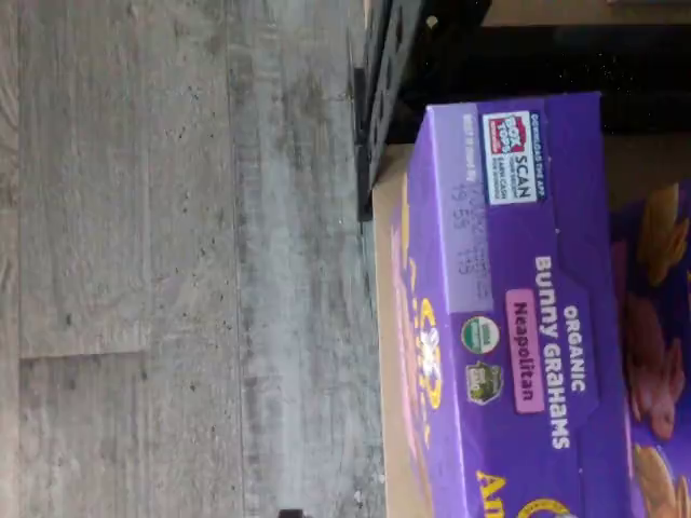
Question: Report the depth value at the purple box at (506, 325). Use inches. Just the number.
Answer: 6.7

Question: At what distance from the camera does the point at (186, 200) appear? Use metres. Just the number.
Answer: 0.445

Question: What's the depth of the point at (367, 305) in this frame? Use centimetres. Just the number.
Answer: 44.5

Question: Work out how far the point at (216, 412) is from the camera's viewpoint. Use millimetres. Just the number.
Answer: 430

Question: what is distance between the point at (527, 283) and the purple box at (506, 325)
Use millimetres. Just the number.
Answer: 12

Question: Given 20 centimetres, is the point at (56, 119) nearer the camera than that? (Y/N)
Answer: N

